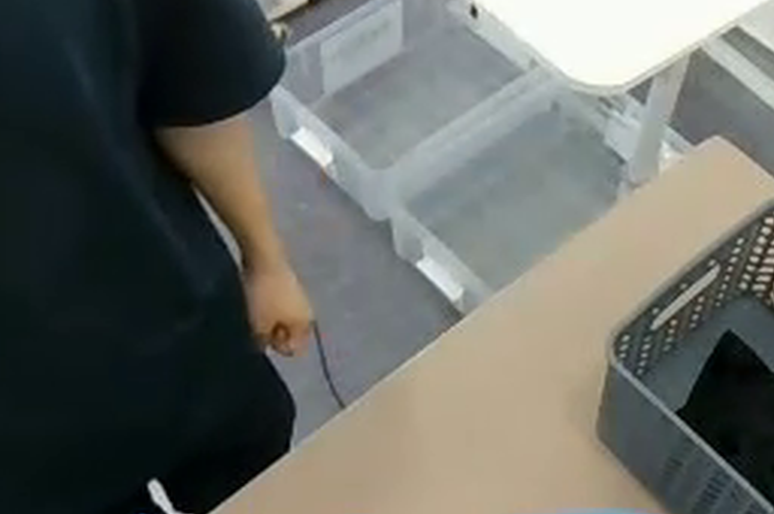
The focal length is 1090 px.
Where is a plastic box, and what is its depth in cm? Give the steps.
Position in the image: (388, 77)
Opposite edges: (330, 26), (445, 133)
Span in pixels = √((445 - 330)² + (133 - 26)²) = 157 px
True span ≈ 30.6 cm
Depth = focal length · true span / span in pixels = 1090 · 30.6 / 157 = 212.4 cm
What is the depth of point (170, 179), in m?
0.75
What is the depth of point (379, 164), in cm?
200.8
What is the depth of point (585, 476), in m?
0.85
